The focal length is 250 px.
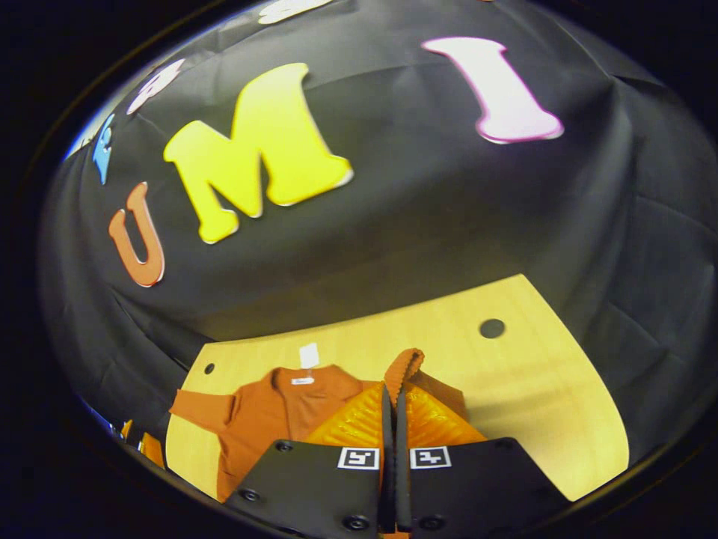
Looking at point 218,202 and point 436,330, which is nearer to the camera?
point 218,202

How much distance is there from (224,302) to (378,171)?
0.512 meters

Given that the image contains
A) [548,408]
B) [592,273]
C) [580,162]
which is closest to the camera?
[548,408]

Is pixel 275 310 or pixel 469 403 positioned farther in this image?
pixel 275 310

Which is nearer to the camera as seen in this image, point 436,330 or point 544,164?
point 544,164

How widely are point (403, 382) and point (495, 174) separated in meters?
0.402

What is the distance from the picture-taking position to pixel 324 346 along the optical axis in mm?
557

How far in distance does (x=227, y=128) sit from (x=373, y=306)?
540 millimetres

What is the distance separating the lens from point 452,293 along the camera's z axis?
0.530 m

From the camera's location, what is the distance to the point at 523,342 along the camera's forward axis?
354 millimetres

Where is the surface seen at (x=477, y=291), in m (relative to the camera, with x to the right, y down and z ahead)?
(0.279, 0.059, 0.518)

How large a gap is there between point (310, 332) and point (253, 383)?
0.229m

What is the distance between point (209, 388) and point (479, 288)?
85.3cm

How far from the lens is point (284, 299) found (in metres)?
0.541

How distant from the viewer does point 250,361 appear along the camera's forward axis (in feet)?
1.969

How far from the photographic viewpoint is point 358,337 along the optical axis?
0.543 metres

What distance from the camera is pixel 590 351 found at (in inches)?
19.56

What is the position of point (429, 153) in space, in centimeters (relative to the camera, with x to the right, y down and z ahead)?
(10.6, -21.4, 33.2)

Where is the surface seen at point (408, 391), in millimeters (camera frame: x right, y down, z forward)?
(26, 78, 117)

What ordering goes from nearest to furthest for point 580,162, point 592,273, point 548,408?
1. point 548,408
2. point 580,162
3. point 592,273

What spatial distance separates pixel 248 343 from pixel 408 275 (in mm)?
555

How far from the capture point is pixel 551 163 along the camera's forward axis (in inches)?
12.11

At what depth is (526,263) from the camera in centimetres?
45.6
